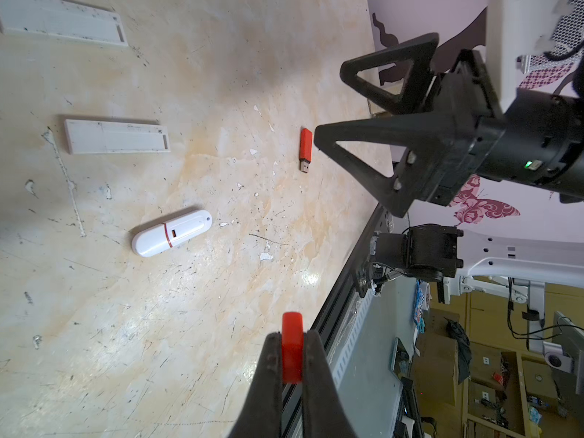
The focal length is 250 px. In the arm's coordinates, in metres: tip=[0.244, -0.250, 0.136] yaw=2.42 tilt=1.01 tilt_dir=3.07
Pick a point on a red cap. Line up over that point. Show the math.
Red cap: at (291, 325)
Spot straight below the gripper: (148, 295)
Offset right in the image ~ 0.001 m
Offset up in the image ~ 0.008 m (as if seen from straight overhead; perspective puts the point's pixel below the landing spot)
Image right, in the arm's axes = (cos(yaw), sin(yaw)) = (cos(2.42), sin(2.42)) = (-0.751, 0.661)
Image up, in the arm's axes = (-sin(yaw), cos(yaw)) = (-0.661, -0.751)
Move = offset right * image right + offset up * image up = 0.001 * (-0.751, 0.661) + 0.008 * (-0.661, -0.751) = (-0.006, -0.005) m
New position = tip + move = (0.244, -0.250) + (-0.006, -0.005) = (0.238, -0.255) m
Length of the move = sqrt((-0.006)**2 + (-0.005)**2) = 0.008 m
Lined up before moving (within 0.02 m)? 0.008 < 0.02, so yes
